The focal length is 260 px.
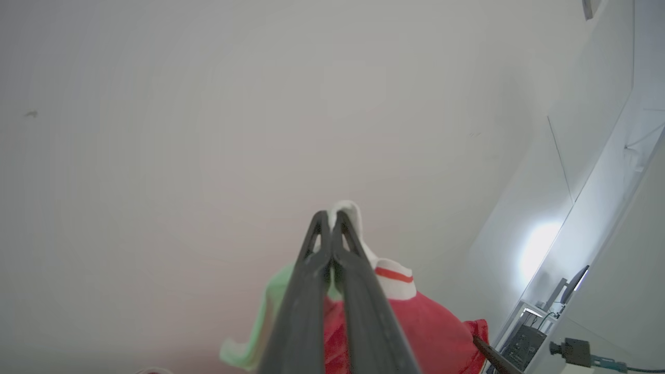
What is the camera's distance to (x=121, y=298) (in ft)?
0.83

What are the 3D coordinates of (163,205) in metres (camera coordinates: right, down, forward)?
(-0.165, 0.026, 0.252)

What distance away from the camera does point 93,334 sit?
0.25 metres

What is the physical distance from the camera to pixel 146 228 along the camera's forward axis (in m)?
0.25

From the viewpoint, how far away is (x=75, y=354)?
0.834 ft

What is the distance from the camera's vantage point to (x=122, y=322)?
0.821 feet

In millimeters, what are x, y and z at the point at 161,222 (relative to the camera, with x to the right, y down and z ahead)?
(-169, 42, 255)

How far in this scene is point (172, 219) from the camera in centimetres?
25.6

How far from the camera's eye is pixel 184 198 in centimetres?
25.8

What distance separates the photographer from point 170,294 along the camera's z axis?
0.878 ft
